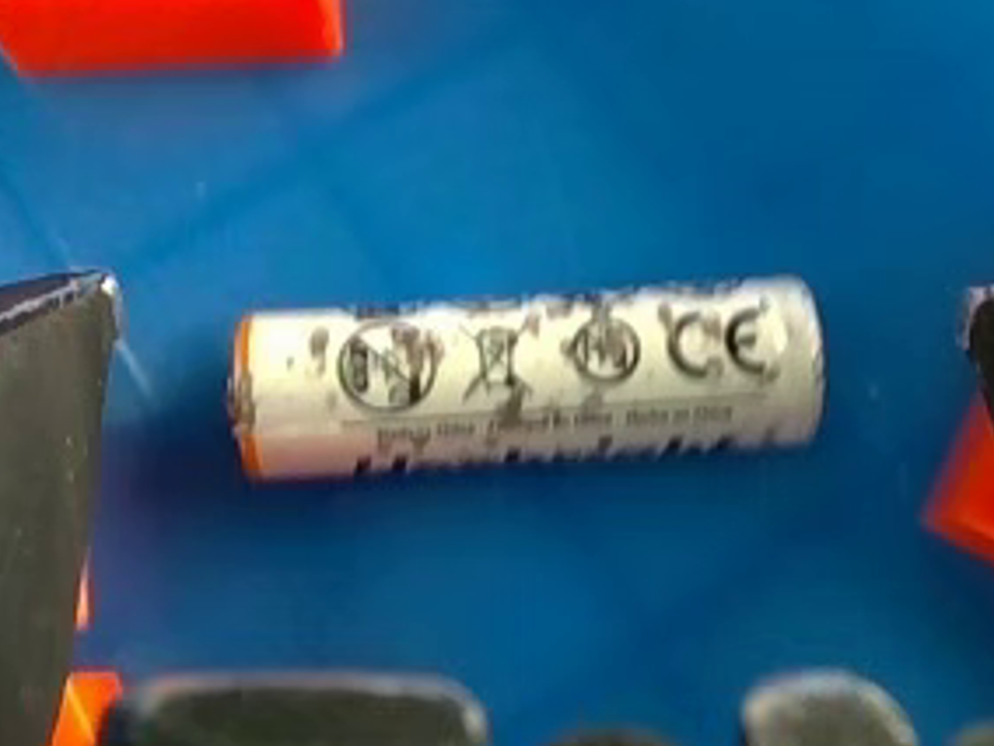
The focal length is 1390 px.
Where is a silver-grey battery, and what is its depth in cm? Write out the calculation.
Location: (533, 387)
Opposite edges: (231, 400), (824, 359)
Size in pixels = sqrt((824 - 231)^2 + (400 - 359)^2) = 594 px
True size ≈ 4.6 cm
Depth = focal length * true size / size in pixels = 1390 * 4.6 / 594 = 10.8 cm
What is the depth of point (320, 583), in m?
0.110
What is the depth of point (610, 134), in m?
0.122
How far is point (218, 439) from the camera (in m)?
0.114
